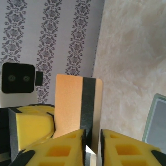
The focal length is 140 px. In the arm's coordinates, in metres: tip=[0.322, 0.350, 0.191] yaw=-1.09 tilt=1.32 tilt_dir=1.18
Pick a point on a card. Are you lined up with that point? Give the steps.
Card: at (79, 103)
Where the gripper would land, going straight down: (93, 135)
Error right in the picture ≈ -0.003 m
Error up in the picture ≈ 0.022 m
Picture right, in the arm's axes = (cos(yaw), sin(yaw)) = (cos(-1.09), sin(-1.09)) = (0.462, -0.887)
Picture up, in the arm's axes = (-sin(yaw), cos(yaw)) = (0.887, 0.462)
Move = error right × picture right + error up × picture up = -0.003 × (0.462, -0.887) + 0.022 × (0.887, 0.462) = (0.018, 0.013) m
Target = tip + move = (0.322, 0.350) + (0.018, 0.013) = (0.340, 0.363) m
Length of the move = √(0.018² + 0.013²) = 0.022 m
Lined up (within 0.02 m)? 0.022 ≥ 0.02, so no
